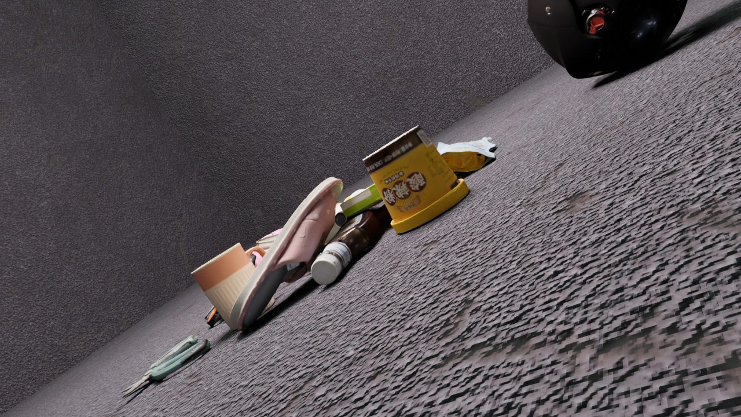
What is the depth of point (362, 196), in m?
1.073
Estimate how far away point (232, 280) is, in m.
0.772
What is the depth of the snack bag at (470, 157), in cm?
94.7
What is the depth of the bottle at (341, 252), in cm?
76.4
